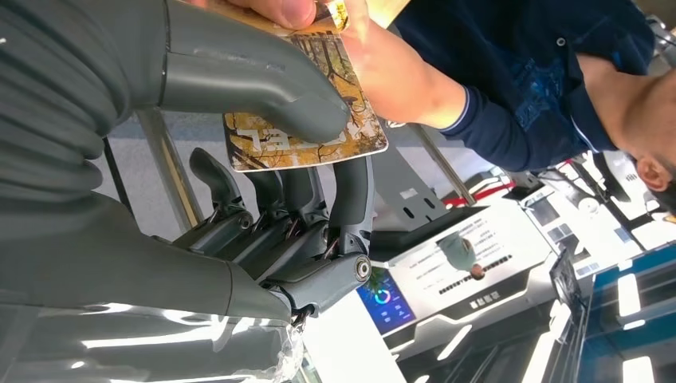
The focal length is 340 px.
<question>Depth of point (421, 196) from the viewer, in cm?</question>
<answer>97.6 cm.</answer>
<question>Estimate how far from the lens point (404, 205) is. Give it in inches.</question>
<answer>37.3 in.</answer>
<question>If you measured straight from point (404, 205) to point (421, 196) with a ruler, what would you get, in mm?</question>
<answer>66 mm.</answer>
